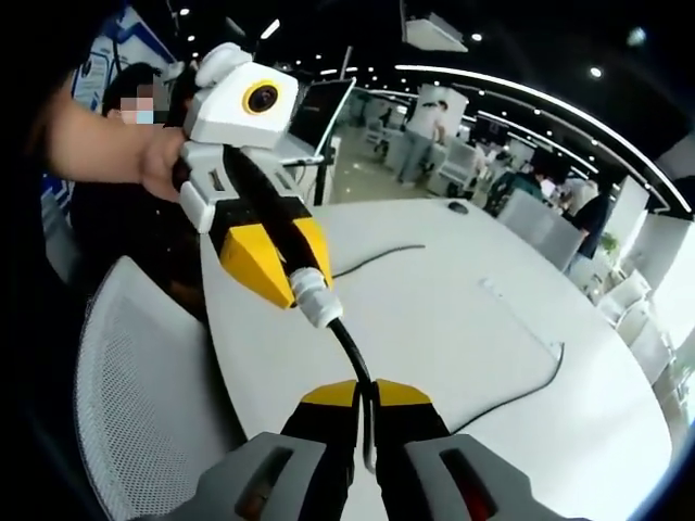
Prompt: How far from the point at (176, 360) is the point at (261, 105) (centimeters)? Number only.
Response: 31.7

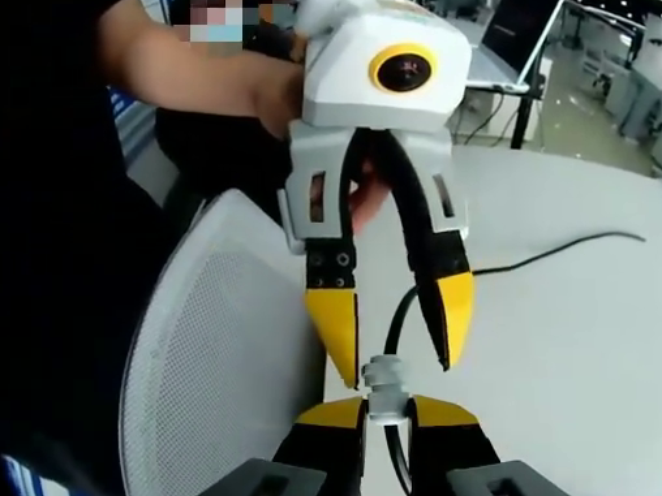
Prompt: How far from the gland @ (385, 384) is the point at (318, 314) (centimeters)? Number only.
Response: 4.2

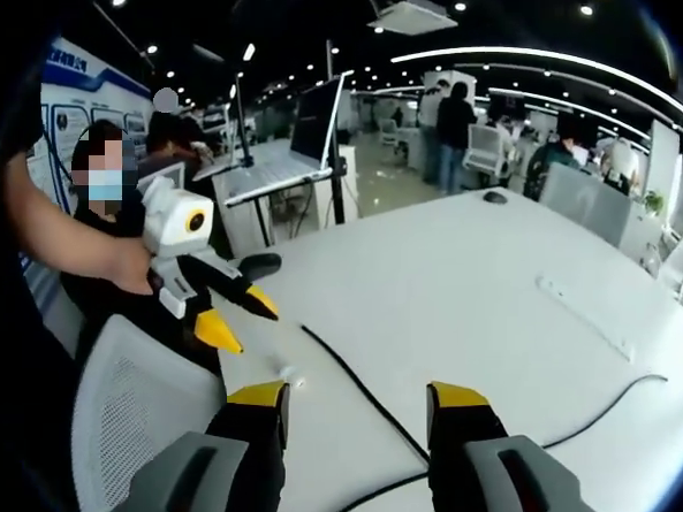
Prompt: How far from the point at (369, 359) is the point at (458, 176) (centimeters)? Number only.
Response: 324.5

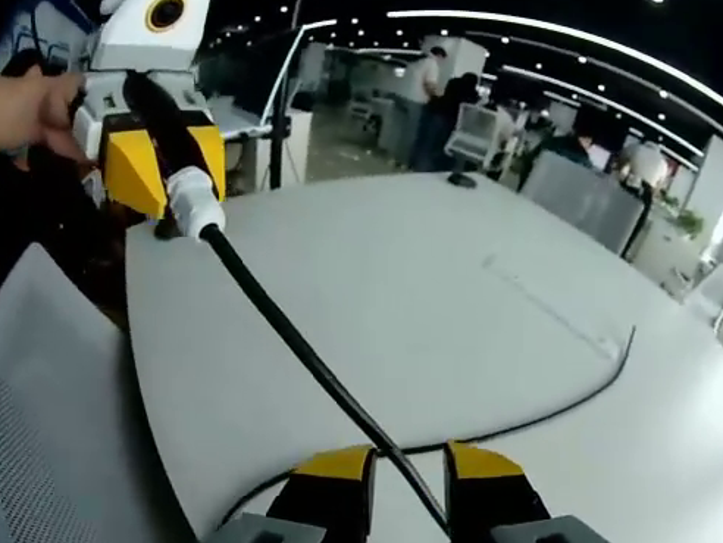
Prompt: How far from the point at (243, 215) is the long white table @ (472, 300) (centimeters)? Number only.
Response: 45.1

